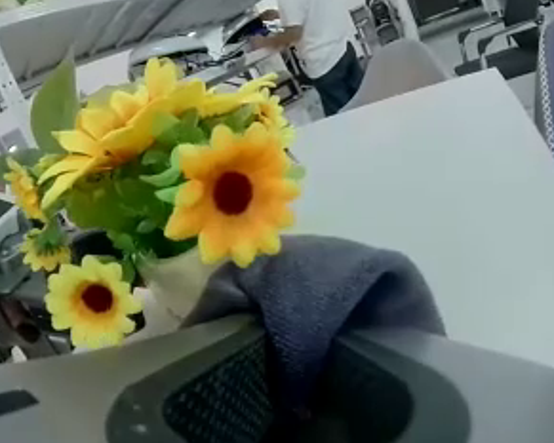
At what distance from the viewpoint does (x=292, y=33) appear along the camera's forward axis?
1.28 metres

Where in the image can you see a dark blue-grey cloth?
(315,293)

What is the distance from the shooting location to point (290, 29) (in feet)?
4.15

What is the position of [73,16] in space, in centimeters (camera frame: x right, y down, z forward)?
(-75.0, -69.8, 74.4)

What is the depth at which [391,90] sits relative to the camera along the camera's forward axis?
0.99 m

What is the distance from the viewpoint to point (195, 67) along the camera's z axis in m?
1.15

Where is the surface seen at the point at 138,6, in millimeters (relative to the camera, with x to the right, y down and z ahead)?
(-640, -926, 989)

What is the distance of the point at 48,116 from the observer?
0.16 metres

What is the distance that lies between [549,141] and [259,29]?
5.684ft

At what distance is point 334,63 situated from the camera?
1.37 m

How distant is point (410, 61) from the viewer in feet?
2.96

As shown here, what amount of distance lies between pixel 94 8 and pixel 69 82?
3.488 ft

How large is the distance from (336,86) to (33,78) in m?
1.56

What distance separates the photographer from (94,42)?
112.3cm
